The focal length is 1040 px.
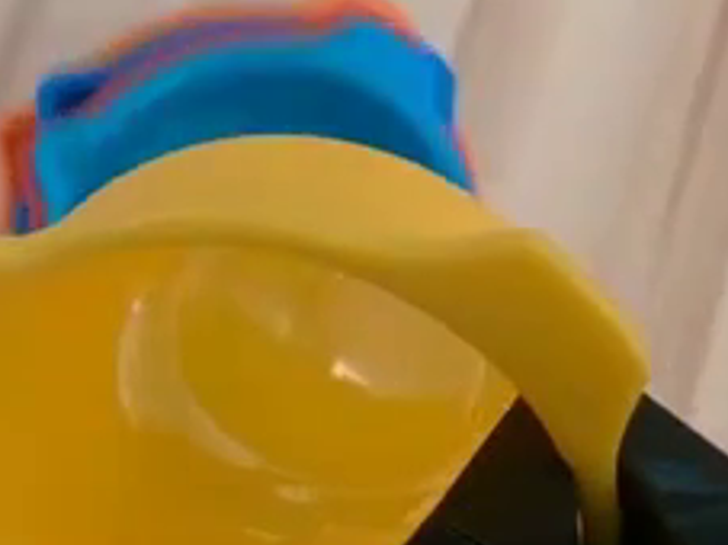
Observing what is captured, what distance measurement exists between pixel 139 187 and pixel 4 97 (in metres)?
0.14

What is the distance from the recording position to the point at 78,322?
0.12 metres

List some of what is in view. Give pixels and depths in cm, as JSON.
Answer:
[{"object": "yellow cup", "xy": [226, 434], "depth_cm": 13.1}]

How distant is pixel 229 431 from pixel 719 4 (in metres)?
0.20

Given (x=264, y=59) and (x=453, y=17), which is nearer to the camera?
(x=264, y=59)

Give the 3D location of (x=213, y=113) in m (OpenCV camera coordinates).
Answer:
(-0.023, -0.025, 0.170)

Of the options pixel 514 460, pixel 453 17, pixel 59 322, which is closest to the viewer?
pixel 514 460

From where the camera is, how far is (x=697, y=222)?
269 millimetres

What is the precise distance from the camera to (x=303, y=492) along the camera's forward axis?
5.18 inches

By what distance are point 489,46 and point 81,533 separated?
165 mm

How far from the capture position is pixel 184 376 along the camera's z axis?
130 mm

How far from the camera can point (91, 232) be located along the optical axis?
0.10 metres

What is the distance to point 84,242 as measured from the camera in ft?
0.32

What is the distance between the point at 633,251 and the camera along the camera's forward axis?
26.5 centimetres

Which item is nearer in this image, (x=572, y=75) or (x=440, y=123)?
(x=440, y=123)

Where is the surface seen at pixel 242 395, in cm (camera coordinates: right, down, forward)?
(-1.4, 1.5, 13.1)

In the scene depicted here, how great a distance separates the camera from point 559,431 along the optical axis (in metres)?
0.09

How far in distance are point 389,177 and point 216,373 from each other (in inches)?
1.67
